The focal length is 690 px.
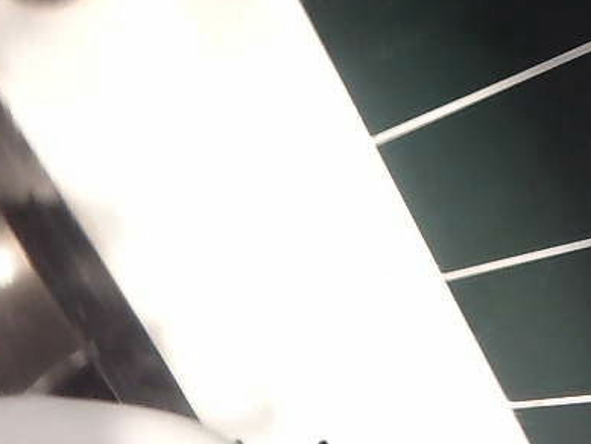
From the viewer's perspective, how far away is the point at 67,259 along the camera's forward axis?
0.264 metres

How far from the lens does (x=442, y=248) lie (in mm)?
331

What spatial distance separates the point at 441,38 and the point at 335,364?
171 mm

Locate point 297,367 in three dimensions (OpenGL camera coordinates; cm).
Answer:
(0.1, -7.1, -33.9)

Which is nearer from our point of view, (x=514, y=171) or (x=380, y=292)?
(x=514, y=171)

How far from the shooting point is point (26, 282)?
254 millimetres

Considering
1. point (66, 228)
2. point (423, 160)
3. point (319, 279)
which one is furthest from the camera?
point (319, 279)

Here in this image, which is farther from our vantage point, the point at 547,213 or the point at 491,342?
the point at 491,342

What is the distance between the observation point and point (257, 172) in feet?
1.163

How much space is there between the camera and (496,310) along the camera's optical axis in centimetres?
32.6

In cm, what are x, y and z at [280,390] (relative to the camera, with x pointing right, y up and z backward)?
(-0.7, -7.9, -32.9)

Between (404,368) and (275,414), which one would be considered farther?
(404,368)

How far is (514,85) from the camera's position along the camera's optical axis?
28.1 centimetres

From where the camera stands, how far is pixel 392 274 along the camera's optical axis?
1.127 ft

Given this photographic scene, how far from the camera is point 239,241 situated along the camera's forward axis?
0.334 meters

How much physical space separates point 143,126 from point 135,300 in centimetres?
7.8

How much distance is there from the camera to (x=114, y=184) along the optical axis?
11.65 inches

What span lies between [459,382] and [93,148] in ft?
0.689

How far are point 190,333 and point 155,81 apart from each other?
0.117 metres

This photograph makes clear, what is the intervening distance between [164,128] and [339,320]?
134mm

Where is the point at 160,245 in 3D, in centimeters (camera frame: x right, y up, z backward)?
(-5.8, -1.0, -30.4)

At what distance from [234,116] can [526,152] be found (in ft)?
0.483

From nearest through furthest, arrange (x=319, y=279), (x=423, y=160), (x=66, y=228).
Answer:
1. (x=66, y=228)
2. (x=423, y=160)
3. (x=319, y=279)
